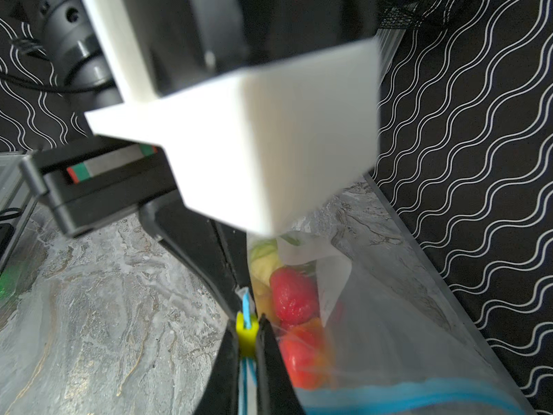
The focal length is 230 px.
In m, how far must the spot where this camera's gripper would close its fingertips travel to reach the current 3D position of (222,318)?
0.275

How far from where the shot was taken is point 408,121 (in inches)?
20.57

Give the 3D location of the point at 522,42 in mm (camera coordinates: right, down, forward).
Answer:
(327, -208, 354)

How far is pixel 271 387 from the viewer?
0.064m

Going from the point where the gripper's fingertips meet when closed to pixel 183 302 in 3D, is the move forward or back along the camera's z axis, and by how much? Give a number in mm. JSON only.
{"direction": "forward", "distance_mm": 246}

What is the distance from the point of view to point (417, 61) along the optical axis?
0.486 meters

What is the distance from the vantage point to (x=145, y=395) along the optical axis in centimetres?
26.9

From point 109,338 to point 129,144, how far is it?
0.326m

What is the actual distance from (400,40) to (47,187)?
0.632m

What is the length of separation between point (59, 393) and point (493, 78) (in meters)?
0.710

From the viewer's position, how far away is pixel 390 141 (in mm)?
570

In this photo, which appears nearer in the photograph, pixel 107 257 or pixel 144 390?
pixel 144 390

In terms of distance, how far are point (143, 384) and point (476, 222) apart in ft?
1.779

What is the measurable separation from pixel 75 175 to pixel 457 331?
509 mm

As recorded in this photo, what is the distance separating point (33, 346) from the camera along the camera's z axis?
26.9 cm

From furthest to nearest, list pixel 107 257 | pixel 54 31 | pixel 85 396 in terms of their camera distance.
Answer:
pixel 107 257, pixel 85 396, pixel 54 31

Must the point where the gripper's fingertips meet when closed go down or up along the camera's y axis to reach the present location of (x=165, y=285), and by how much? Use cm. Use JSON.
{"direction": "down", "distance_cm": 6.7}

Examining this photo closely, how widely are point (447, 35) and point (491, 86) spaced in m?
0.118

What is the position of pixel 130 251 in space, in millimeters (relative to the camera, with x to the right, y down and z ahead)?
(-252, 70, 369)

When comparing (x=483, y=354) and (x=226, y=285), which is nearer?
(x=226, y=285)

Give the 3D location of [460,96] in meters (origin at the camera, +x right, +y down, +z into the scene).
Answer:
(0.303, -0.175, 0.428)

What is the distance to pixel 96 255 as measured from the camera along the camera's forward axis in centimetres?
35.3

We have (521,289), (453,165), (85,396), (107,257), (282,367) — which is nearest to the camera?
(282,367)

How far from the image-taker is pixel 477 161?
41.8cm

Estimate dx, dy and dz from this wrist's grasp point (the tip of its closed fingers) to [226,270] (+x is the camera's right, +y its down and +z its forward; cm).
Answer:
(-1.2, -1.8, 2.0)

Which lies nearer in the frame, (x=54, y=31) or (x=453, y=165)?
(x=54, y=31)

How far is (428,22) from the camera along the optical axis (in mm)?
431
